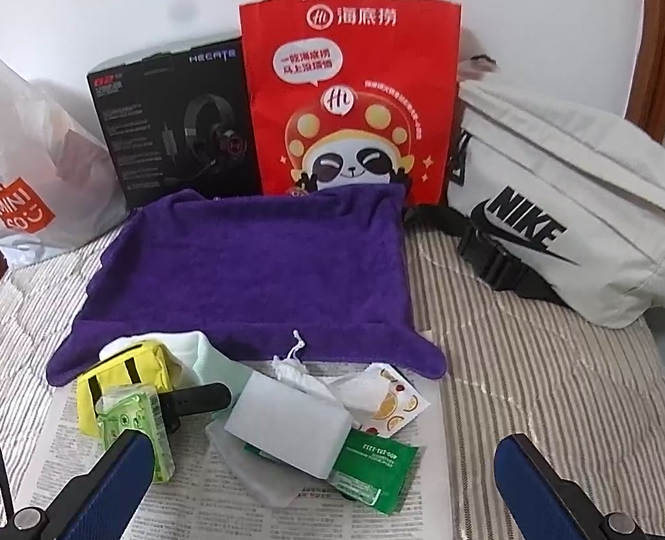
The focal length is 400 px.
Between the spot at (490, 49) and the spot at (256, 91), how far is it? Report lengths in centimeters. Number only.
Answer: 31.8
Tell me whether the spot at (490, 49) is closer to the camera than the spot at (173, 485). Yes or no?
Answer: no
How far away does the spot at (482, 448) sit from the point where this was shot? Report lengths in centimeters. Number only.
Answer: 28.1
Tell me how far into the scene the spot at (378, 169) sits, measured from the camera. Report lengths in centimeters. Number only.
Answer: 46.7
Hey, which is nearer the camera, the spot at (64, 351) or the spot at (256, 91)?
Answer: spot at (64, 351)
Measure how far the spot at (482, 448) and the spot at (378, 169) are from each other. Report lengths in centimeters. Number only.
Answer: 32.7
